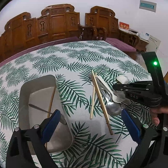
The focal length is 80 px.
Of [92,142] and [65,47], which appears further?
[65,47]

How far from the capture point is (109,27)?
1.180 m

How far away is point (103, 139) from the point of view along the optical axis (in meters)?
0.156

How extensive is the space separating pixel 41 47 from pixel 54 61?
72.6 cm

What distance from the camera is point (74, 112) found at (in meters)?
0.208

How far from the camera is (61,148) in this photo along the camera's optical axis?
0.448 feet

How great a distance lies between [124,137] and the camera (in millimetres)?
154

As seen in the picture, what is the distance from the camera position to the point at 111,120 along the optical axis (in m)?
0.190

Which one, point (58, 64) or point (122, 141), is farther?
point (58, 64)

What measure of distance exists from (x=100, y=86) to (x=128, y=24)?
1877mm

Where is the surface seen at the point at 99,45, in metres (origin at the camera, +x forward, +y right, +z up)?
(0.582, 0.119, 0.314)

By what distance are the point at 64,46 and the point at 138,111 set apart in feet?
1.943

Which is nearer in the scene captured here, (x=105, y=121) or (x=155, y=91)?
(x=155, y=91)

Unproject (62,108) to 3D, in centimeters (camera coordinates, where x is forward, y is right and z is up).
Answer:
(20.7, -5.9, -6.6)

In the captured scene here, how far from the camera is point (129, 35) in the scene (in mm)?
1039

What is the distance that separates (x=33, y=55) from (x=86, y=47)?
0.384 metres

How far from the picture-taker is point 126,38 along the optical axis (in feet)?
3.678
